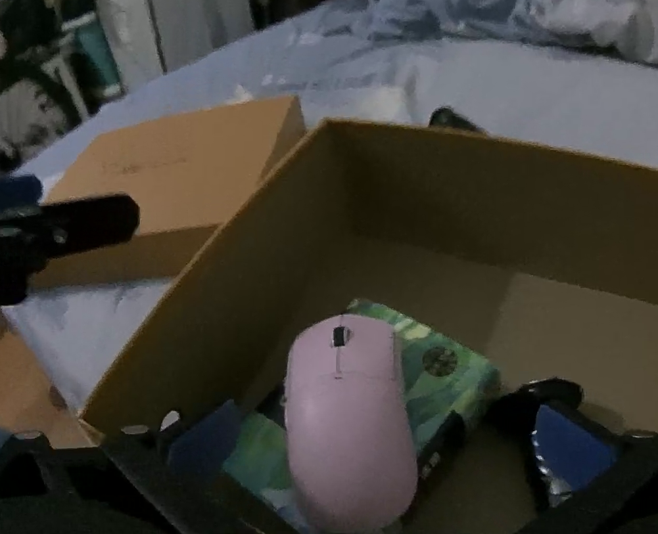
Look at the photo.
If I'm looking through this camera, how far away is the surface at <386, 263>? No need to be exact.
34 centimetres
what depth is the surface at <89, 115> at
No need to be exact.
134 centimetres
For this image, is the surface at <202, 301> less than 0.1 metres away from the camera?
no
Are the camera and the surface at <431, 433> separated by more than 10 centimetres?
yes
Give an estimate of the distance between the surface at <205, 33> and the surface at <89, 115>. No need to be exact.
51 centimetres
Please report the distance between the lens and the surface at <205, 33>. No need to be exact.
109 centimetres
